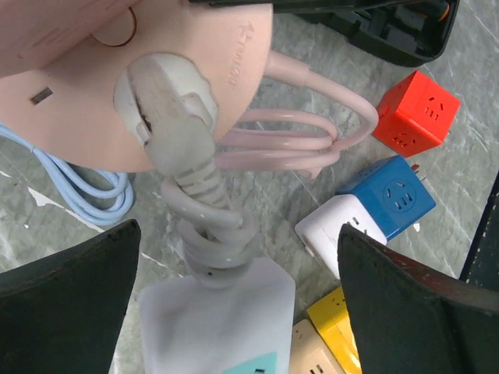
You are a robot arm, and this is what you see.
A curtain drawn sideways across the camera's view hides the socket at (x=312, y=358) sooner than the red cube at (x=417, y=108). Was it drawn from the left or right?
A: left B: right
A
Is the red cube at (x=417, y=108)'s center x pixel coordinate less than the socket's?
A: yes B: no
B
If the items were numbered upward starting from the bottom of the picture, which of the red cube at (x=417, y=108) or the socket gets the smaller number?
A: the red cube B: the socket
B
